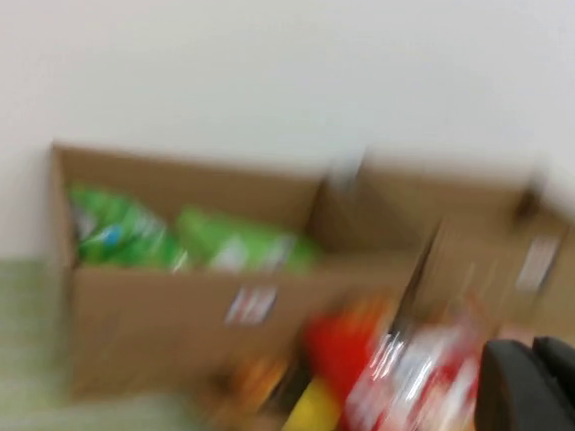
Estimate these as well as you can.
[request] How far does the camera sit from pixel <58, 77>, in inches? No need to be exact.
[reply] 21 in
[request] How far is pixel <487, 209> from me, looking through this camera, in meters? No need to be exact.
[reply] 0.80 m
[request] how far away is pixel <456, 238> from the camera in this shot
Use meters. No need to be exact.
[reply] 0.56 m
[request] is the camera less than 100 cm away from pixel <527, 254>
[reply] yes
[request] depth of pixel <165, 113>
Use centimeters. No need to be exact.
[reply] 60 cm
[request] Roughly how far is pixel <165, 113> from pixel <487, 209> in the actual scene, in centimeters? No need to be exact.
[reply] 44 cm
